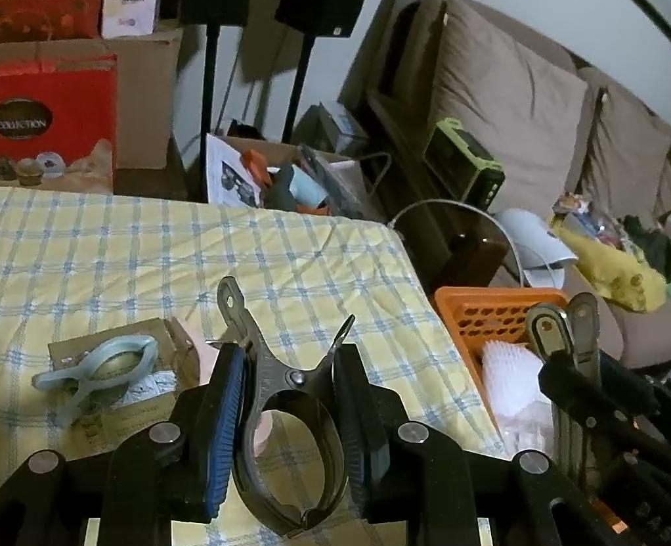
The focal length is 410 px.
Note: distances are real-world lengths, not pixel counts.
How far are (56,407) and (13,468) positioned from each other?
5.4cm

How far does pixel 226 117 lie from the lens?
1074mm

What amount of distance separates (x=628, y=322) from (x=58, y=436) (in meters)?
1.194

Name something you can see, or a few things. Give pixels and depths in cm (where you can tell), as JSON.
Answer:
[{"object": "yellow checked tablecloth", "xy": [28, 257], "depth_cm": 27.8}, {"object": "small cardboard box", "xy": [159, 349], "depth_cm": 26.5}, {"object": "dark metal spring clip", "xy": [284, 408]}, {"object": "pale blue plastic clip", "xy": [97, 372], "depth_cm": 22.8}]

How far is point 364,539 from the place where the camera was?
0.209m

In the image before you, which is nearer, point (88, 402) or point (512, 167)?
point (88, 402)

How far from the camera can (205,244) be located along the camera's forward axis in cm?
35.7

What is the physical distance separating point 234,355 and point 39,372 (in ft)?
0.679

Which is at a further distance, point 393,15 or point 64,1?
point 393,15

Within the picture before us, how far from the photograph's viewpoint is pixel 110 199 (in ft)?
1.186

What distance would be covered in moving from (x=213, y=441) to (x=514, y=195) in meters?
1.027

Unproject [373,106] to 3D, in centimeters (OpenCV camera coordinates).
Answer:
(10.2, -41.2, 95.5)

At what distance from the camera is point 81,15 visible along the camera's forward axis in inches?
18.65

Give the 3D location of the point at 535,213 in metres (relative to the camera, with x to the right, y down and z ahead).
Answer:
(0.547, -0.153, 1.000)

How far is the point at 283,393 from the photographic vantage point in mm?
111

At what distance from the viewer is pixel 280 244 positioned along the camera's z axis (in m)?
0.389

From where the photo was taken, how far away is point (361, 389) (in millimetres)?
97

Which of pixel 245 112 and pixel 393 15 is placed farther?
pixel 245 112
